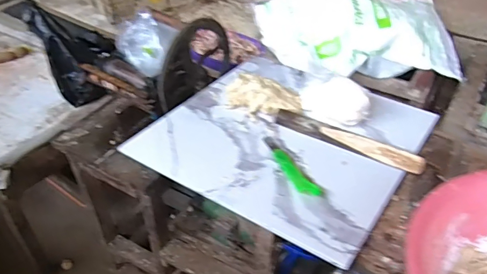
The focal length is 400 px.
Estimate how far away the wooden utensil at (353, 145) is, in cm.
80.4
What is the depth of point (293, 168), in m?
0.766
